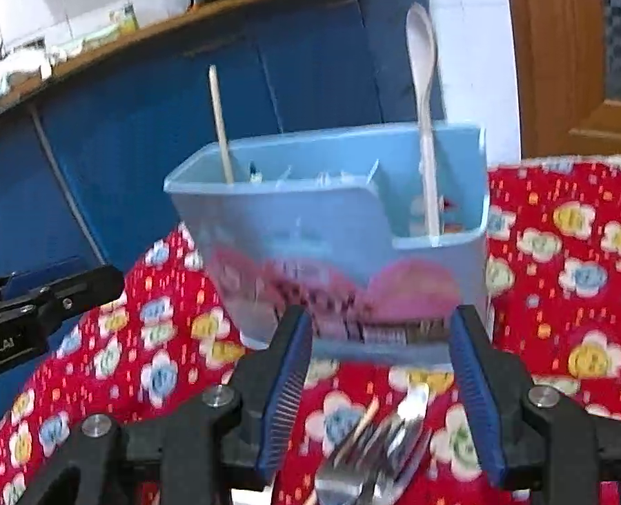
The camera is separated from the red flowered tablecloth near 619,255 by 0.271 m.
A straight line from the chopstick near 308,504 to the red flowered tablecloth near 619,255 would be 0.287 m long.
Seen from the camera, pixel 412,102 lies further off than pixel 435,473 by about 1.081 m.
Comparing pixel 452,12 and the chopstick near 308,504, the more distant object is pixel 452,12.
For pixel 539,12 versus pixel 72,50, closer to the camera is pixel 72,50.
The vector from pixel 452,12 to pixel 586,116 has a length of 0.572 m.
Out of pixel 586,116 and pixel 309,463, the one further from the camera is pixel 586,116.
